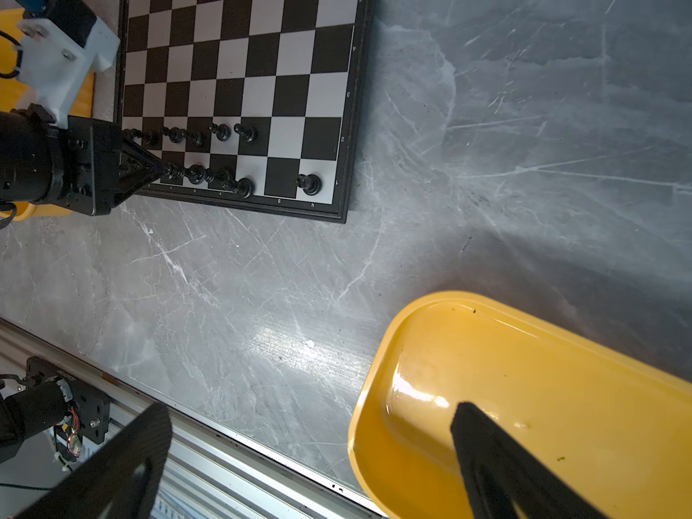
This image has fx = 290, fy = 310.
How far from the camera would you say point (418, 493) is, in cm? Digits only. 24.3
closest to cam between point (186, 352) and point (352, 453)? point (352, 453)
how far away is point (478, 119) from the camera in this shot
Report lengths in cm. Digits only. 24.8
What distance is point (84, 321) from the camera at, in cm? Digits only. 39.8
Depth of point (195, 495) from the viewer, in cm? Digits only. 35.9
Estimate the real-world distance between point (478, 119) and point (84, 321). Report lengths in cm. Digits only. 56.0
Camera distance of point (360, 385), in cm? Digits only. 28.9
